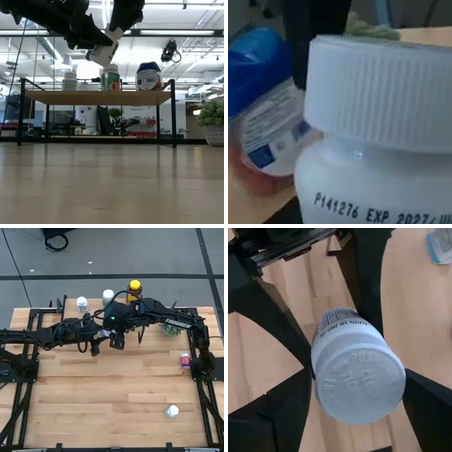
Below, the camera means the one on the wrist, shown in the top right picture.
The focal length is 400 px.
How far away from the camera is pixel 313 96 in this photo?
3.19 inches

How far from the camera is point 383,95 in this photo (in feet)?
0.236

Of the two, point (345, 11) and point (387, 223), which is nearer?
point (387, 223)

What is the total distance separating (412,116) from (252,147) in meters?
0.173

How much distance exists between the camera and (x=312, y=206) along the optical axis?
0.080 meters

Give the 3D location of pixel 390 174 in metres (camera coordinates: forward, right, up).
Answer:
(0.074, 0.009, -0.012)

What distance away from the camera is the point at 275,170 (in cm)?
24.7

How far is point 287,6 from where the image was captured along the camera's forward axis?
9.6 centimetres

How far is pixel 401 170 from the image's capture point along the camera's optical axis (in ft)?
0.244

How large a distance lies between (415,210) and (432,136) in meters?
0.014

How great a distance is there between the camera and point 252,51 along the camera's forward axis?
0.224m

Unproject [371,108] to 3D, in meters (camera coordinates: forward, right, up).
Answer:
(0.073, 0.006, 0.000)

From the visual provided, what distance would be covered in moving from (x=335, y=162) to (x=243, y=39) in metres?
0.173

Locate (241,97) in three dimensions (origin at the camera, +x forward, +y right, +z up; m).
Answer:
(0.219, -0.052, 0.007)

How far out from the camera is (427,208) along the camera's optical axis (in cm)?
7.3

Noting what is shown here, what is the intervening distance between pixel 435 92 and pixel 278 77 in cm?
16.6

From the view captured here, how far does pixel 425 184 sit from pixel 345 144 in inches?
0.68

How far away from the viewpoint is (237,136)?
0.743 feet
